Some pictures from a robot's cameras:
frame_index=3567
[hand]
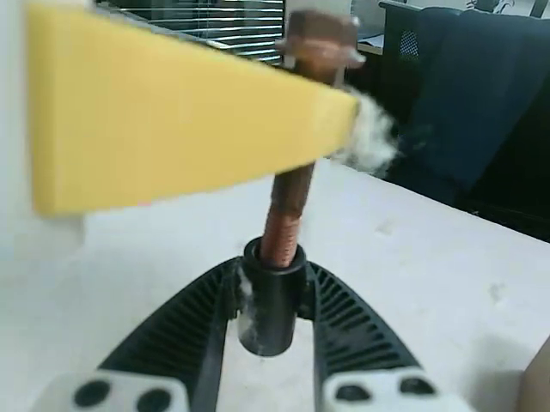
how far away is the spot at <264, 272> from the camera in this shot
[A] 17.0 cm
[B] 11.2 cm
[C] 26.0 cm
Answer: [B]
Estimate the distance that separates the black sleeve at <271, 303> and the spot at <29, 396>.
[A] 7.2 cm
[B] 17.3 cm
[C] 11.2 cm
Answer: [B]
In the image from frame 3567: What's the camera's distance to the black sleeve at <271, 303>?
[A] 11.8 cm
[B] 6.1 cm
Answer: [A]
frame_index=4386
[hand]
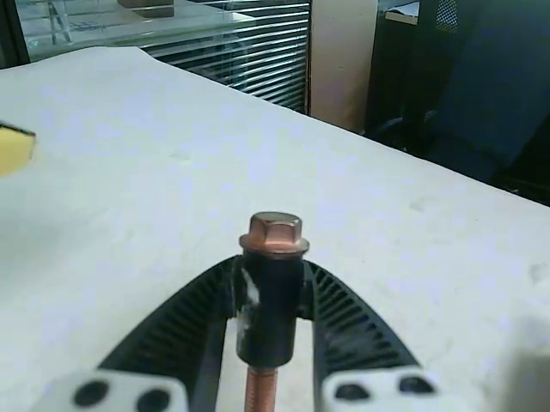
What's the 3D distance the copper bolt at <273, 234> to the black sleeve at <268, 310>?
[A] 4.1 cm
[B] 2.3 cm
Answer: [B]
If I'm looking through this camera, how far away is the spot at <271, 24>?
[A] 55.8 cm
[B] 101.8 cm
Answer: [B]
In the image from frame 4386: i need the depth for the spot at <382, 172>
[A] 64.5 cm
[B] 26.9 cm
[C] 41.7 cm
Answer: [C]
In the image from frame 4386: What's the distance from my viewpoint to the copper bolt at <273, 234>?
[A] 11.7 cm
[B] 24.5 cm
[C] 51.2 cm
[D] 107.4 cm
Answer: [A]
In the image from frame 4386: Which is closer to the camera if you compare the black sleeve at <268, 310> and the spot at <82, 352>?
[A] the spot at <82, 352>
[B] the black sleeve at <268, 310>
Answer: [B]
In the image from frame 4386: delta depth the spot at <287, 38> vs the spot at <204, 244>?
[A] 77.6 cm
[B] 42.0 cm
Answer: [A]
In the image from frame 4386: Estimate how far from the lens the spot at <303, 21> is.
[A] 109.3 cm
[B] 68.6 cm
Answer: [A]
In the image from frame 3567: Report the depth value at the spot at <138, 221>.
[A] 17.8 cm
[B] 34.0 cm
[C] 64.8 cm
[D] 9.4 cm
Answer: [B]
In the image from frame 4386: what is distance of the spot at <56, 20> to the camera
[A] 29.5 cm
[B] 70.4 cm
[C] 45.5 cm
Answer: [B]
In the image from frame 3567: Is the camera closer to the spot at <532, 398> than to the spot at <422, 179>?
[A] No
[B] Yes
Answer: [B]
